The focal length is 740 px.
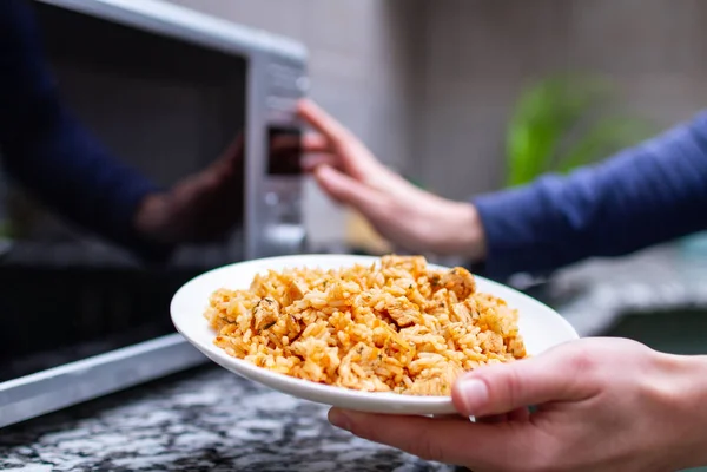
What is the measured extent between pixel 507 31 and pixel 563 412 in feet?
6.94

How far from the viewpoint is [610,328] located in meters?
1.46

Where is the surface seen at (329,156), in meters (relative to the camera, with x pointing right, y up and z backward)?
(-0.04, 0.13, -1.23)

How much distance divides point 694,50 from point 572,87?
403 millimetres

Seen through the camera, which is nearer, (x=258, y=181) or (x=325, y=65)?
(x=258, y=181)

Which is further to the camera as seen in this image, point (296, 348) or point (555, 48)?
point (555, 48)

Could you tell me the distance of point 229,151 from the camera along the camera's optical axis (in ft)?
2.86

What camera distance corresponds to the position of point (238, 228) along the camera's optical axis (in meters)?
0.89

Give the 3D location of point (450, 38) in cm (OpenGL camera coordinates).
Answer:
(32, 66, -246)

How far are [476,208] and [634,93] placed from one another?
4.66 ft

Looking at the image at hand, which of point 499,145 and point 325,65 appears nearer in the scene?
point 325,65

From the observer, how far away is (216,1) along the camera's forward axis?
1.08m

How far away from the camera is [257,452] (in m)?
0.65

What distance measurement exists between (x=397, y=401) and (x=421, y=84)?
2132 mm

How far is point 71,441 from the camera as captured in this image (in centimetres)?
63

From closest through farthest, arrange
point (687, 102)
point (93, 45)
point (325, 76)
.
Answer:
point (93, 45), point (325, 76), point (687, 102)

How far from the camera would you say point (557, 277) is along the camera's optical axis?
1642 mm

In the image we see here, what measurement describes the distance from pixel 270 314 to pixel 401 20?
1.81 meters

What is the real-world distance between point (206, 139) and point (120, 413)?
31cm

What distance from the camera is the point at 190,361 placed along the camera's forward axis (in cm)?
80

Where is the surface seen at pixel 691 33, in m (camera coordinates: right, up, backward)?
(1.04, 0.62, -2.28)

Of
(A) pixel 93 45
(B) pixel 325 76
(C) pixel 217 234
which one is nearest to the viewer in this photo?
(A) pixel 93 45

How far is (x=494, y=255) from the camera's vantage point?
3.73ft
